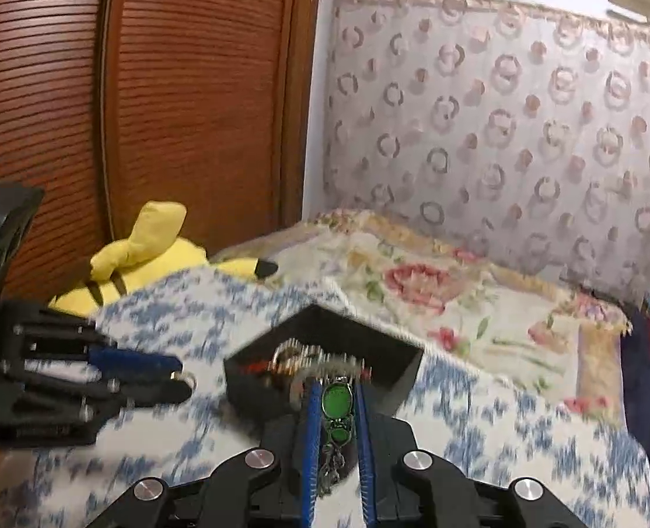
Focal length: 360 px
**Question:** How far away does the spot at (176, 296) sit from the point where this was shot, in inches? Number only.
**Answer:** 18.5

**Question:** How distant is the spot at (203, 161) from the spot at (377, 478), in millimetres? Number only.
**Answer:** 1152

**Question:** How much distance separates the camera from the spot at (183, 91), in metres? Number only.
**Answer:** 0.915

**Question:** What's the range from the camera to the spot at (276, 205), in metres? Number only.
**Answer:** 1.461

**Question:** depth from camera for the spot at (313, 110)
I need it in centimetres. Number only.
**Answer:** 222.8

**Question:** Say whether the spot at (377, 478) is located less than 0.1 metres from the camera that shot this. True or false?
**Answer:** true

